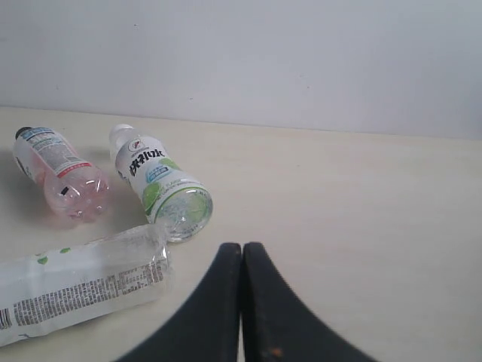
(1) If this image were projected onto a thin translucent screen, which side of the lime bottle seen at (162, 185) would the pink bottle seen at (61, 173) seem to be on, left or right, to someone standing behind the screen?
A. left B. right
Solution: B
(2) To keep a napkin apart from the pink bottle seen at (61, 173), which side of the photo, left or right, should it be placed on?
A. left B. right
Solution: B
